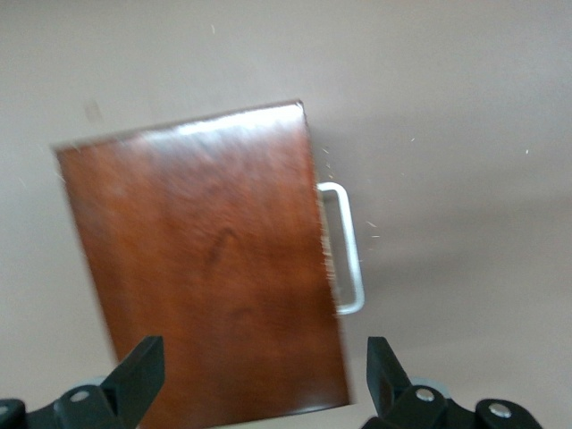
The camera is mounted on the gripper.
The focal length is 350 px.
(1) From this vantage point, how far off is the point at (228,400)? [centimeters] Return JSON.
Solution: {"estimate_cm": 39.5}
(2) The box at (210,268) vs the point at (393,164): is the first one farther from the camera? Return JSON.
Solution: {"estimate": false}
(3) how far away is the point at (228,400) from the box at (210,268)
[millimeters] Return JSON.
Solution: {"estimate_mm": 159}
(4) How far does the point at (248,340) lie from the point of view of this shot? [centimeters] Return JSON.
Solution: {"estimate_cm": 38.3}
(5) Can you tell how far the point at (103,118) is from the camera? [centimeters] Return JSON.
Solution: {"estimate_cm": 54.6}
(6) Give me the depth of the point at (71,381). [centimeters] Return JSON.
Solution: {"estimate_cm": 62.0}
